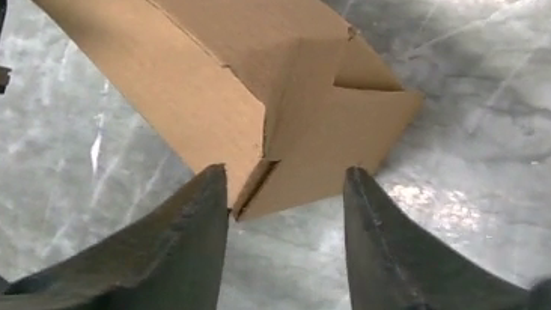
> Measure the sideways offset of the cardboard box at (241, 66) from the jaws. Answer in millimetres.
left: 9 millimetres
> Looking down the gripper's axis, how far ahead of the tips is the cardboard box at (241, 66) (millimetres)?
11 millimetres
